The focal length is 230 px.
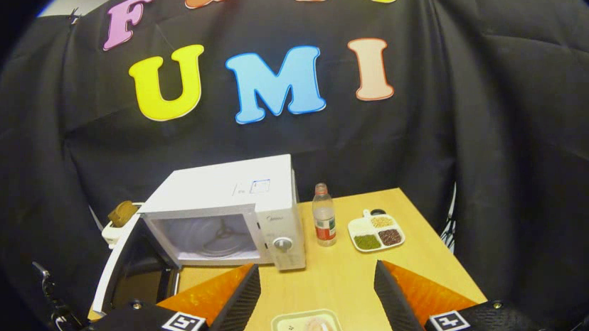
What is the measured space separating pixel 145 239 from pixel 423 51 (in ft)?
3.946

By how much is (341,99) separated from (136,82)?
0.831 metres

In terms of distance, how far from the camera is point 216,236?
26.09 inches

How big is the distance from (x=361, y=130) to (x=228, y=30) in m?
0.675

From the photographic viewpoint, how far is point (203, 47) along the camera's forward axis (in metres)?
0.684

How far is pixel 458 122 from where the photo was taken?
26.49 inches

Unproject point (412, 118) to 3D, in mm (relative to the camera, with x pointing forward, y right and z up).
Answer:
(822, 478, 226)

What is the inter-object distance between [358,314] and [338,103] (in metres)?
0.762

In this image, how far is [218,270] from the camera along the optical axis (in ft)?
1.869

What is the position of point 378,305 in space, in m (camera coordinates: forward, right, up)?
(0.392, 0.182, -0.360)

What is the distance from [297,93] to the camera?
2.560 feet

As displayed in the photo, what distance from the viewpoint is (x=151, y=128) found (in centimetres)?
78.3

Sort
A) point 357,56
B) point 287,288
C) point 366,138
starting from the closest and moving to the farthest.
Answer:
1. point 287,288
2. point 357,56
3. point 366,138

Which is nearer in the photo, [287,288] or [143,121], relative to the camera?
[287,288]

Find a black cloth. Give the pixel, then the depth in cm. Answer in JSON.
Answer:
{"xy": [501, 125], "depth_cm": 51.1}

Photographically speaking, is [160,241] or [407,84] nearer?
[160,241]

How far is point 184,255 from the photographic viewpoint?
0.582 metres

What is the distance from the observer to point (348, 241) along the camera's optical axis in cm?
62.2
